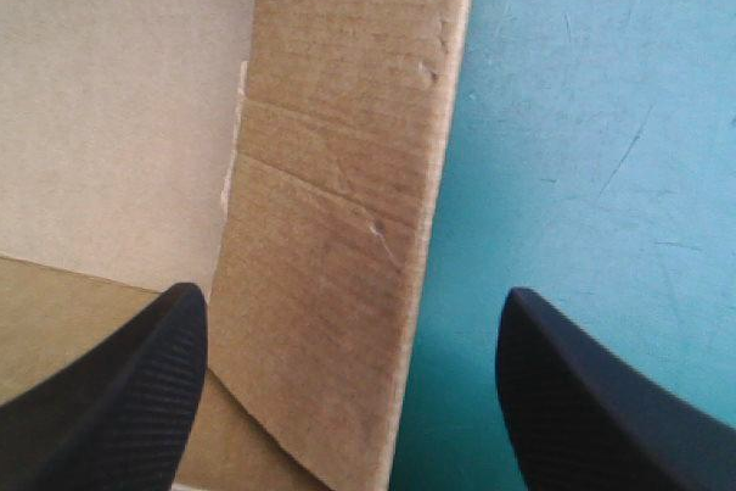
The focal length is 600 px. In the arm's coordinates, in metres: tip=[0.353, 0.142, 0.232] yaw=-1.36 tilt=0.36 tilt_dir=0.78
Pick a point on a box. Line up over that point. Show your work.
Box: at (110, 18)
Going straight down, the gripper lands at: (411, 225)
Error right in the image ≈ -0.138 m
Error up in the image ≈ 0.089 m
Image right, in the arm's axes = (cos(yaw), sin(yaw)) = (cos(-1.36), sin(-1.36)) = (0.209, -0.978)
Image up, in the arm's axes = (-sin(yaw), cos(yaw)) = (0.978, 0.209)
Move = error right × image right + error up × image up = -0.138 × (0.209, -0.978) + 0.089 × (0.978, 0.209) = (0.058, 0.154) m
Target = tip + move = (0.353, 0.142) + (0.058, 0.154) = (0.411, 0.296) m
Distance to move = √(0.058² + 0.154²) = 0.165 m
Lined up before moving (within 0.02 m)? 0.165 ≥ 0.02, so no
